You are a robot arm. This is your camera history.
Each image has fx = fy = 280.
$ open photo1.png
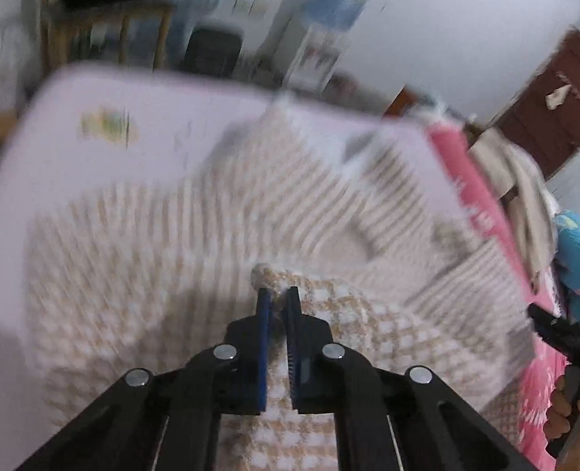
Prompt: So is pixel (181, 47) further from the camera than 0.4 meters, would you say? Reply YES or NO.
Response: YES

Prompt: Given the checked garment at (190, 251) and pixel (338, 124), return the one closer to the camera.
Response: checked garment at (190, 251)

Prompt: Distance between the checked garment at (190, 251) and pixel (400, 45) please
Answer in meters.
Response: 1.761

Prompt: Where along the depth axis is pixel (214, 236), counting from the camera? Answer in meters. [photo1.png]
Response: 0.205

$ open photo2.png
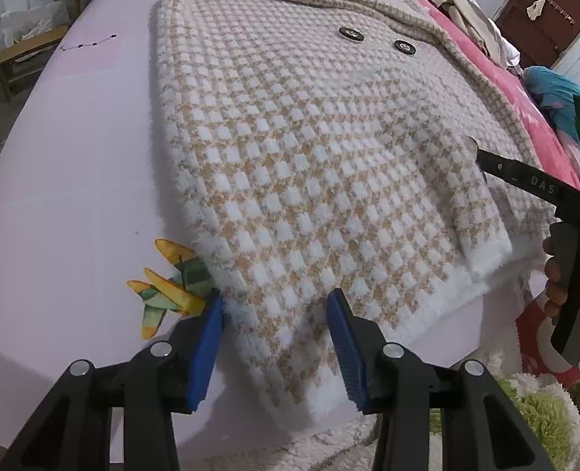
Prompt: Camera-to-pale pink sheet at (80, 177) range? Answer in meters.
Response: 0.112

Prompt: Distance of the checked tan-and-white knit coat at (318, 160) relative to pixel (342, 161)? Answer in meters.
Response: 0.013

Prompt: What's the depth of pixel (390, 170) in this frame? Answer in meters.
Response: 0.151

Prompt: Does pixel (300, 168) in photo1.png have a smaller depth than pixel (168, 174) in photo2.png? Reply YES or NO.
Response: NO

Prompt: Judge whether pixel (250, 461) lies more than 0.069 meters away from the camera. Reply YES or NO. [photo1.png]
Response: YES

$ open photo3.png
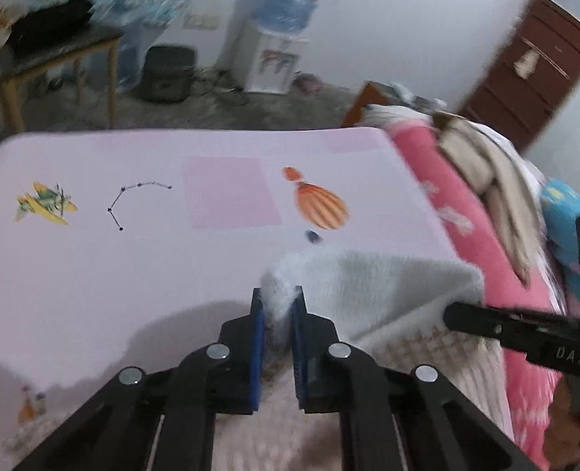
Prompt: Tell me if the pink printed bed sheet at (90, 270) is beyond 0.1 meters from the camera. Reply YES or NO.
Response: YES

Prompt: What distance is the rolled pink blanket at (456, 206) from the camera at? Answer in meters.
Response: 0.380

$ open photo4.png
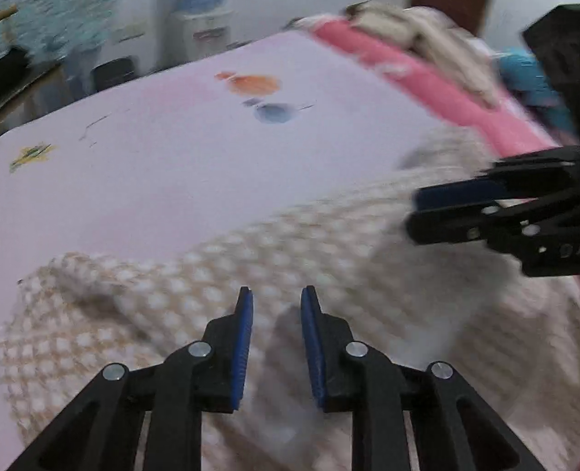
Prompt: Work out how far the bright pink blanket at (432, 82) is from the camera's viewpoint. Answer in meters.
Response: 0.347

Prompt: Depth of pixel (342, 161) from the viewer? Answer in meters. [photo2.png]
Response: 0.138

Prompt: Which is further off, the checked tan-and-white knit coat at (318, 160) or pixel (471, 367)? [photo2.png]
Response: checked tan-and-white knit coat at (318, 160)

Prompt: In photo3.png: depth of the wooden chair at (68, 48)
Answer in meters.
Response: 0.447

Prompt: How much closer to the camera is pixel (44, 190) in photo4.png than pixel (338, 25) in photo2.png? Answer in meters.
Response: 0.045

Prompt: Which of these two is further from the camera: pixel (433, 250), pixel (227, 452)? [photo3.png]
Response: pixel (433, 250)

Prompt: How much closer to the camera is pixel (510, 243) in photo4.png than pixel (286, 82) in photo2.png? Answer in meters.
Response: 0.060

